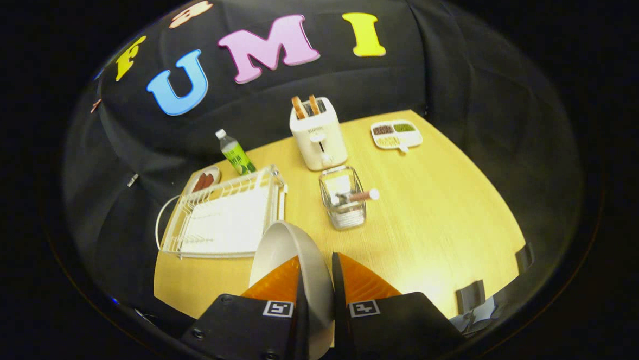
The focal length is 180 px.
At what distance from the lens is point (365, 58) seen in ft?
1.82

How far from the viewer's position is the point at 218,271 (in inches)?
13.05

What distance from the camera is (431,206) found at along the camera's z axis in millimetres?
312

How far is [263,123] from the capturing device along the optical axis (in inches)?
28.05

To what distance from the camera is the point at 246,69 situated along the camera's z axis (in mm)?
522

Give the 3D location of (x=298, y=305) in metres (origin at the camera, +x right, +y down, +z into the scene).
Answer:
(-0.012, 0.073, 0.069)

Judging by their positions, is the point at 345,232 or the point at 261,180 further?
the point at 261,180

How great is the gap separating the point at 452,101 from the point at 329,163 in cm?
73.7

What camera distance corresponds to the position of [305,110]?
484 mm

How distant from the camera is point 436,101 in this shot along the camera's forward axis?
0.66 metres

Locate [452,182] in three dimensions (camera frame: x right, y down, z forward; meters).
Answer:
(0.309, 0.005, 0.331)

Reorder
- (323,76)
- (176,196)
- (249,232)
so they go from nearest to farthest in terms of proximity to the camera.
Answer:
1. (249,232)
2. (323,76)
3. (176,196)

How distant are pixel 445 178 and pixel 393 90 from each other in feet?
1.88

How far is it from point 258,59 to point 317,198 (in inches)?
24.86

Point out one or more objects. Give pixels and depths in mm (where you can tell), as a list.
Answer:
- pale grey plate [284,247]
- white toaster [319,136]: 411 mm
- white wire dish rack [224,218]
- green bottle [236,153]: 505 mm
- small wire basket [343,198]
- wooden table [439,226]: 272 mm

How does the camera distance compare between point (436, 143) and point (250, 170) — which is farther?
point (250, 170)

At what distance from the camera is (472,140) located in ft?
1.98

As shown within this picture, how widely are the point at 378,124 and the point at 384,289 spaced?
1.946 feet
